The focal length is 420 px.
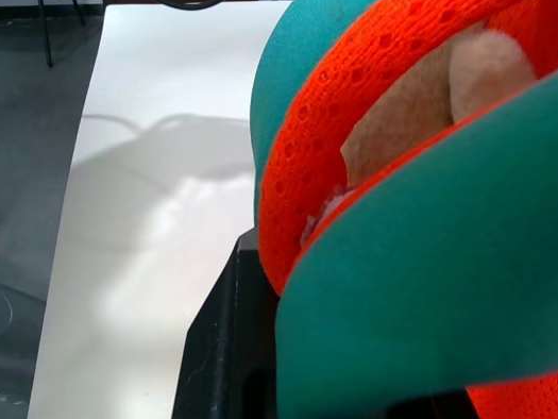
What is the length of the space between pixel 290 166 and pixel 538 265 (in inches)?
1.30

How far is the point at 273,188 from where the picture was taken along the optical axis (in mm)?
59

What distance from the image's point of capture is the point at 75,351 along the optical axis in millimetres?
256

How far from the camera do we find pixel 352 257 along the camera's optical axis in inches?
2.16

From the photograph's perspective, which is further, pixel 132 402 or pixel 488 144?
pixel 132 402

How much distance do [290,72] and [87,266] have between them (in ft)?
0.93

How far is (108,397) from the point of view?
0.783 feet

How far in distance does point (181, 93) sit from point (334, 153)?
429 millimetres

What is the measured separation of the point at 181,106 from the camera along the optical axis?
0.44 metres

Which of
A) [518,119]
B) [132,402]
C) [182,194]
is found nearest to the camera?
[518,119]

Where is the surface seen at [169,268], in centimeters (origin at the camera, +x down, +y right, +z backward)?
(4.3, -8.0, -30.3)

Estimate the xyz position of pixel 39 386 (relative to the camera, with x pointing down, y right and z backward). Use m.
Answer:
(0.103, -0.139, -0.239)

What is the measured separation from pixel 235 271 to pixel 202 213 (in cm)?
27.7

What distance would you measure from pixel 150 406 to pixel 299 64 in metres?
0.23

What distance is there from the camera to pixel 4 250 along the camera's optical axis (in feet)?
3.34

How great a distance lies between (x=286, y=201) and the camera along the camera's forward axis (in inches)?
2.34

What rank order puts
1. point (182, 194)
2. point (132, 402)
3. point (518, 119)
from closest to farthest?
point (518, 119) → point (132, 402) → point (182, 194)

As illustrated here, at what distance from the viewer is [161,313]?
278mm

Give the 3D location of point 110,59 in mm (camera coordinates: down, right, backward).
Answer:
(-183, -206, -495)

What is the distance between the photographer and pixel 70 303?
11.06 inches

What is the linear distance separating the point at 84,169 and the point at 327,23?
0.35 m

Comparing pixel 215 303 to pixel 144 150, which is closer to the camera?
pixel 215 303

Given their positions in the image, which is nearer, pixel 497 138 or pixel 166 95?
pixel 497 138
